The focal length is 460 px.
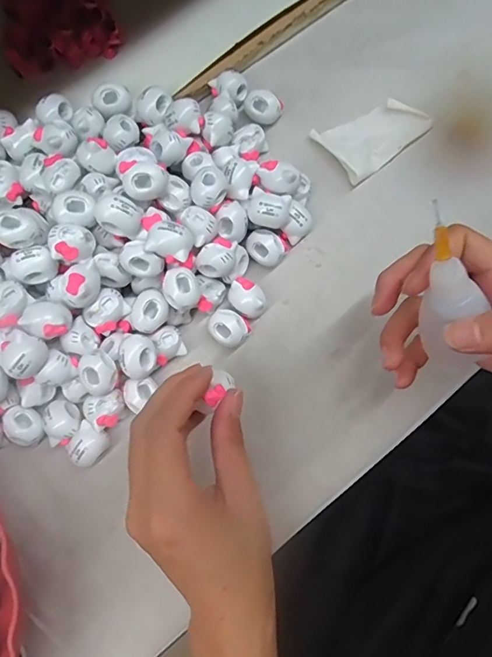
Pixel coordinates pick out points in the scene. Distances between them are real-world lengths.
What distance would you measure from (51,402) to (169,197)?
0.471ft

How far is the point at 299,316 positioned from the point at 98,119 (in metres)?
0.181

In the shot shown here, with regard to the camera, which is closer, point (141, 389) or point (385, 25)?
point (141, 389)

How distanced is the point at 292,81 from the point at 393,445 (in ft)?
0.867

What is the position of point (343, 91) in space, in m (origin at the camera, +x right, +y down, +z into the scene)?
(0.070, -0.172, 0.335)

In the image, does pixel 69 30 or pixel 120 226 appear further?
pixel 69 30

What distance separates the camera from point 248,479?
0.724ft

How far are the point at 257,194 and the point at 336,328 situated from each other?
3.89 inches

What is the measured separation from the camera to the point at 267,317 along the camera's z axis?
0.989 feet

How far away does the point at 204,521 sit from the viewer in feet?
0.649

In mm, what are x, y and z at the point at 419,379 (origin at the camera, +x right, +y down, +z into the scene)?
(108, 32, 287)

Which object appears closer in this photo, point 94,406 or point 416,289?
point 416,289

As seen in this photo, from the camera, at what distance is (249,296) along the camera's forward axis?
28.5 cm

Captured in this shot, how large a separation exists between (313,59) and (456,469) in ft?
1.085

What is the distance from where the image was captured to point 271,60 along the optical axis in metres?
0.339

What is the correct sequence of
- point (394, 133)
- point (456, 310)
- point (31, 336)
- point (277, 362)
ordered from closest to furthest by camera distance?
point (456, 310) < point (31, 336) < point (277, 362) < point (394, 133)

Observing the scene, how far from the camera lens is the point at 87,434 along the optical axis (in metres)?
0.270

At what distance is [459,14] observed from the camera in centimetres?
35.2

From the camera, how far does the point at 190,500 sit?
0.642 ft

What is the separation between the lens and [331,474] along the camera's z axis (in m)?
0.278

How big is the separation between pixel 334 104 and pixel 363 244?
10.9 centimetres

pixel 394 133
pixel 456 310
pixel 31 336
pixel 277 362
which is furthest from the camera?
pixel 394 133

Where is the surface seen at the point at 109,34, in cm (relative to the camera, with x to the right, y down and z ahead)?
(-9.6, -20.7, 32.4)
